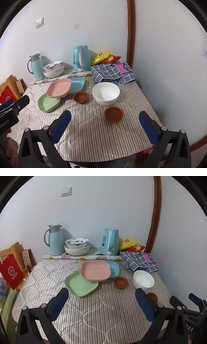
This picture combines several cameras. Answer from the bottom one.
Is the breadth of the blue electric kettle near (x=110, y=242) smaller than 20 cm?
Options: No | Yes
Yes
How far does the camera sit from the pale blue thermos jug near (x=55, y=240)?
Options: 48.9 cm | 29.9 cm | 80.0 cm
48.9 cm
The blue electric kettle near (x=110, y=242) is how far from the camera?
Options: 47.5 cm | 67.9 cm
47.5 cm
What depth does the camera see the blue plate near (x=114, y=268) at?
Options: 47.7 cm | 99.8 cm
47.7 cm
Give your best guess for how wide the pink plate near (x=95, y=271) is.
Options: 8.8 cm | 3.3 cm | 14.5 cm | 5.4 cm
14.5 cm
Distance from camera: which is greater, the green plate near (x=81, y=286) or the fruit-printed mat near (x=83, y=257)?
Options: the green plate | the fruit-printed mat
the fruit-printed mat
